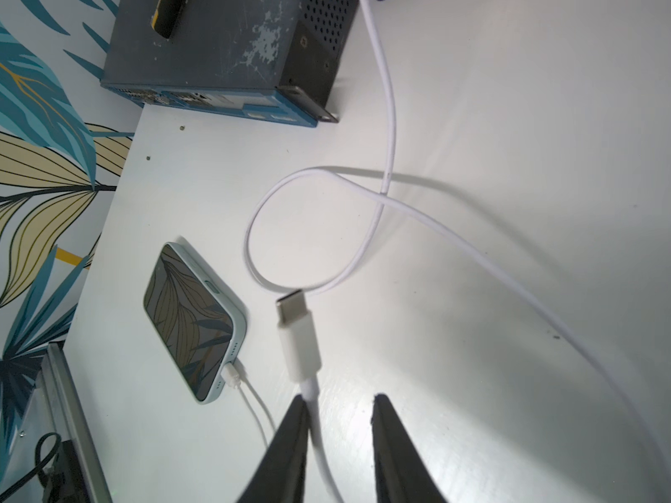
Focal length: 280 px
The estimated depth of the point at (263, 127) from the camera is 9.9 in.
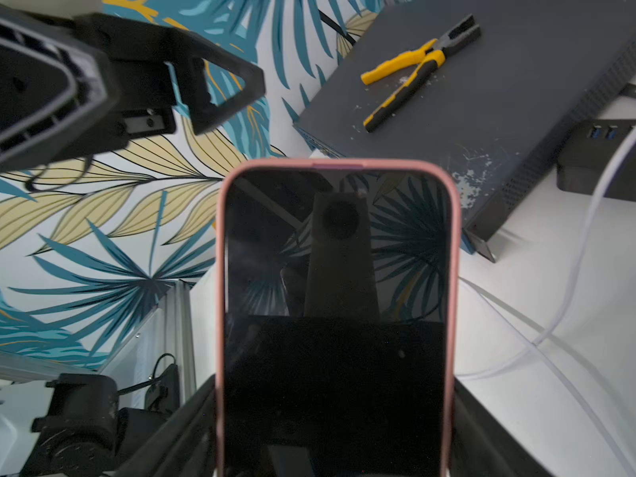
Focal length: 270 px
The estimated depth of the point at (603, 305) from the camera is 7.1 in.
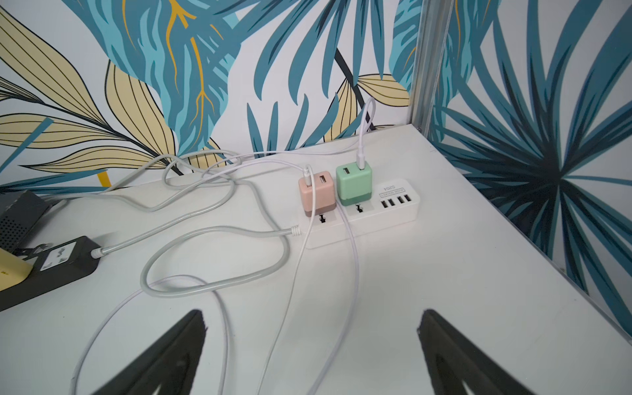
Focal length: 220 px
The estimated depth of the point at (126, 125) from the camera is 16.5 in.
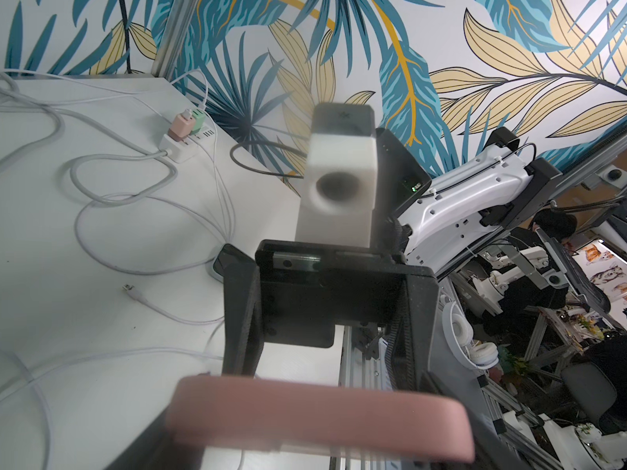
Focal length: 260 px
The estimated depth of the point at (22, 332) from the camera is 10.2 in.
